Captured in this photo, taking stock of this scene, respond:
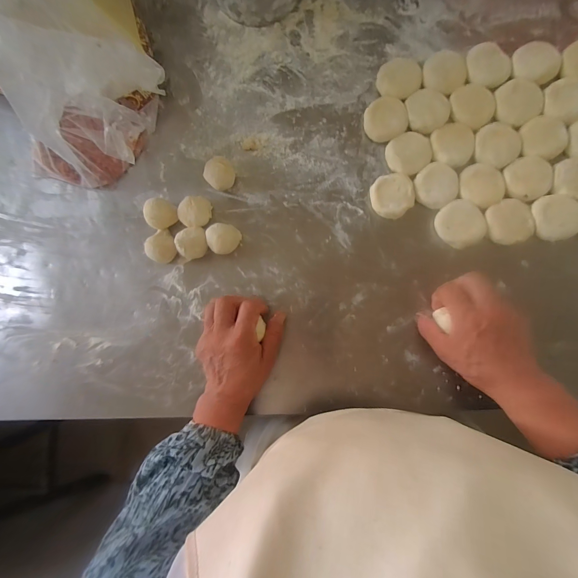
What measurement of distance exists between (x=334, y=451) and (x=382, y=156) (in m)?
0.377

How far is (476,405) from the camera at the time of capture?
39.2 centimetres

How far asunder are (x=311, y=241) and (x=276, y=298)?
94 mm

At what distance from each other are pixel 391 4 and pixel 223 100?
28.0 cm

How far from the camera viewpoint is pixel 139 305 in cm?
44.8

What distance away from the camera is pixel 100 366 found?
43.8 centimetres

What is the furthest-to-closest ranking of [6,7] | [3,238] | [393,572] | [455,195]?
[3,238] > [455,195] > [6,7] > [393,572]

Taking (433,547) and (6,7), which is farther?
(6,7)

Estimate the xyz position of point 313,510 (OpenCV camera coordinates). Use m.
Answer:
(0.016, 0.146, 0.202)

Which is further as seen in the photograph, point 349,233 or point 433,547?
point 349,233

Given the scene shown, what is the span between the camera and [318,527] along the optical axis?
192 mm

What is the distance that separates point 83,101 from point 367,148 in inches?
13.77

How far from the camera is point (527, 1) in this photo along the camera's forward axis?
430 mm

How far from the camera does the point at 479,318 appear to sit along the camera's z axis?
0.335m

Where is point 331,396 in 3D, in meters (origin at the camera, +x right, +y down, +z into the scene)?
(0.057, 0.144, 0.411)

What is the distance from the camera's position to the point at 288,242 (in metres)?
0.433

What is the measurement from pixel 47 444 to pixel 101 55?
127.1 centimetres

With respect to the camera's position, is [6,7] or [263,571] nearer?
[263,571]

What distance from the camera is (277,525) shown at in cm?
19.6

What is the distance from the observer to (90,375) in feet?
1.435

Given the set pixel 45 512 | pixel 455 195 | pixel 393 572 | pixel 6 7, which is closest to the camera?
pixel 393 572

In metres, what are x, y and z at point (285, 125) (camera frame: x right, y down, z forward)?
(-0.005, -0.235, 0.443)

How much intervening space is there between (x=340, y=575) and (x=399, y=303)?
1.008 feet
